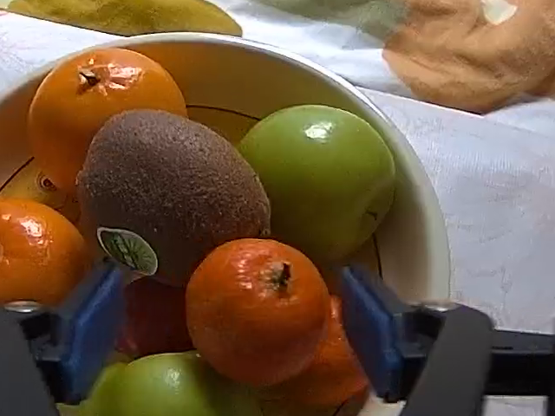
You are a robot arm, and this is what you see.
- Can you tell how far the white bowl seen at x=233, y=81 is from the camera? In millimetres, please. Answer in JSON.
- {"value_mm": 270}
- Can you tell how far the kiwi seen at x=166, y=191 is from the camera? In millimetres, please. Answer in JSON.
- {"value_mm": 183}
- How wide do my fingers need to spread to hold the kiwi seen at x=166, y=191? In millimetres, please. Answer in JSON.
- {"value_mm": 55}
